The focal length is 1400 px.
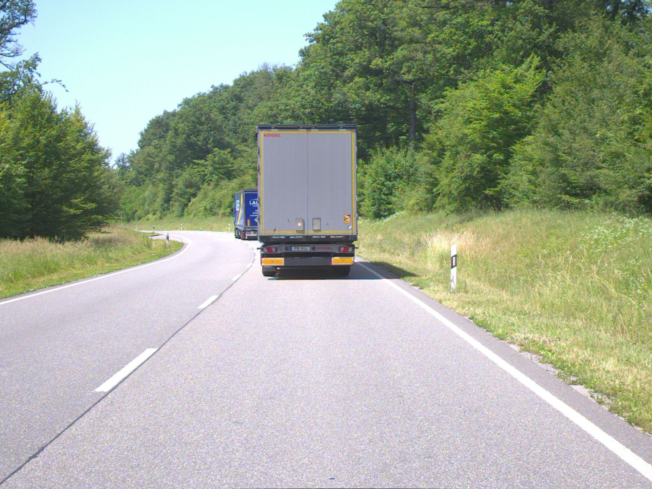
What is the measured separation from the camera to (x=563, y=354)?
15.8 meters

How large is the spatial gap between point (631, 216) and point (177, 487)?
3050cm

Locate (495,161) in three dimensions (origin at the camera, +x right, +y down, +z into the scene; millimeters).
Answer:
(7851, -3814, 64514)

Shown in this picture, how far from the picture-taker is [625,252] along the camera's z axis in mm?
33016

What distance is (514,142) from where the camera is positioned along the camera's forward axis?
64044mm

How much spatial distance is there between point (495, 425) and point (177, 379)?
3815mm

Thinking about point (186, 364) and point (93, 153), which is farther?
point (93, 153)

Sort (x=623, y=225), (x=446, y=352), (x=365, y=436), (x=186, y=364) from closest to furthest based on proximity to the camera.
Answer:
1. (x=365, y=436)
2. (x=186, y=364)
3. (x=446, y=352)
4. (x=623, y=225)

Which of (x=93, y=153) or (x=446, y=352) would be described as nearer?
(x=446, y=352)

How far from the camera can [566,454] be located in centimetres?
919

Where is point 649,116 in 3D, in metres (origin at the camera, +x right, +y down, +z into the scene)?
(9.78, -3.84, 42.07)

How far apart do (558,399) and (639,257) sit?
1840cm

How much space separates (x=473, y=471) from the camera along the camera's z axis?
844 centimetres

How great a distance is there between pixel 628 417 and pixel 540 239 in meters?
31.7

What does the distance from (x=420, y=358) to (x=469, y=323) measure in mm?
5026

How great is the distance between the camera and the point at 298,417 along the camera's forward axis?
10.8m

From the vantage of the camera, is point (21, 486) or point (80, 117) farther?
point (80, 117)

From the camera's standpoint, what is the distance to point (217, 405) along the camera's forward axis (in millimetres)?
11447

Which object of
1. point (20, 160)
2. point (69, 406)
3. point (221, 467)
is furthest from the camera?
point (20, 160)

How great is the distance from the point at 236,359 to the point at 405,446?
5.90 m

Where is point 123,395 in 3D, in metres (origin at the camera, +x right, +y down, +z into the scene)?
(-1.73, 1.29, 11.98)

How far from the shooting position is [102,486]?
8.05 metres

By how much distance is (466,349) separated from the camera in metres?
16.7
